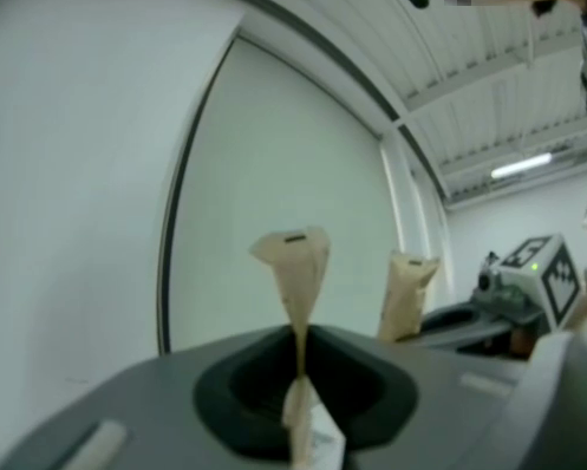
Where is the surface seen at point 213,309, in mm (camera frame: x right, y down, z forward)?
(-206, 191, 413)

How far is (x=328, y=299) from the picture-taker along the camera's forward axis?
26.42 inches

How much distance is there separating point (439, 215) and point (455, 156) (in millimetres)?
1044

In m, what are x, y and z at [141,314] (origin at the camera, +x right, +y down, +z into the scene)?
(-0.230, 0.119, 0.207)

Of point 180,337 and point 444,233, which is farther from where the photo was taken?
point 444,233

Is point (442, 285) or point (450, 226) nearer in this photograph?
point (442, 285)

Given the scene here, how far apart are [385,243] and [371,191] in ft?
1.237

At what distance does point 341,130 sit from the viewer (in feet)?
3.693

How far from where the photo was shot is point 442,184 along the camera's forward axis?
265.6cm

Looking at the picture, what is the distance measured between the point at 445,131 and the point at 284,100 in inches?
95.20

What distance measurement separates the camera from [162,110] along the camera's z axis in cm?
27.7

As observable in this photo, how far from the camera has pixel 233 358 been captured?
6.1cm

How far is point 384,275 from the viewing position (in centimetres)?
103.0

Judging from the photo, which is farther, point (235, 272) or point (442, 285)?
point (442, 285)

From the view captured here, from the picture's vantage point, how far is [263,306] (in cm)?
50.1

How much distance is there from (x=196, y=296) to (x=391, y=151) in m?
1.922

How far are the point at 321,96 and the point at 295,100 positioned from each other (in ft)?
1.263

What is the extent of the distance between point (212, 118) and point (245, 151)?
0.169 m

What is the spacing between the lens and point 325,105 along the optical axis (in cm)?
108.4

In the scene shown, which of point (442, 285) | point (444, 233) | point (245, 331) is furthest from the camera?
point (444, 233)

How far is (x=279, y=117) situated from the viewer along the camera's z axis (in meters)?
0.745

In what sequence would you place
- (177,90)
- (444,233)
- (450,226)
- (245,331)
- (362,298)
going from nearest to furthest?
(177,90)
(245,331)
(362,298)
(444,233)
(450,226)

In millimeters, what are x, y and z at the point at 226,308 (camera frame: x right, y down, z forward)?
(-178, 194, 434)
